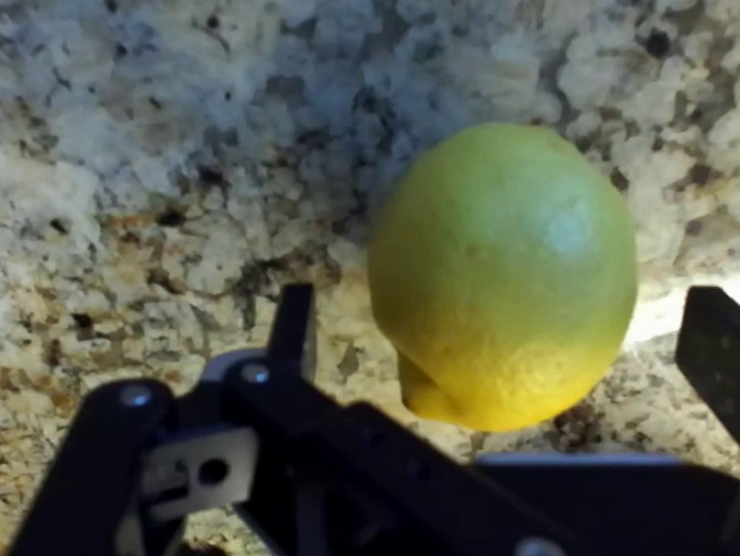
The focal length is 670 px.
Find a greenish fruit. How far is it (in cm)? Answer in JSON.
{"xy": [504, 266], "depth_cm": 13.0}
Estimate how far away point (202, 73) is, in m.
0.17
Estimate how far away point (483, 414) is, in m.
0.14
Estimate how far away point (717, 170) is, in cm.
17.8
